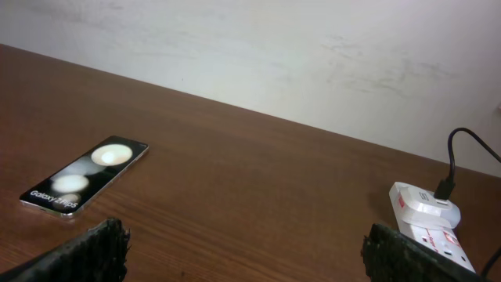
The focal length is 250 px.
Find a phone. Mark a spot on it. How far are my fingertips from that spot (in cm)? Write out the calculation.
Where the fingertips would meet: at (247, 233), depth ~ 9.5 cm
Phone: at (65, 192), depth ~ 30.5 cm
Forward = object depth - fingertip depth = 30.5 - 9.5 = 21.0 cm
Right of the fingertips ~ -22.2 cm
Down from the fingertips ~ 2.8 cm
Straight-line distance = sqrt(forward**2 + right**2 + down**2) = sqrt(21.0**2 + (-22.2)**2 + 2.8**2) = 30.7 cm
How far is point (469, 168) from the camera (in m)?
0.558
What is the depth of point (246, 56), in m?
0.583
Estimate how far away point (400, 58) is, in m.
0.505
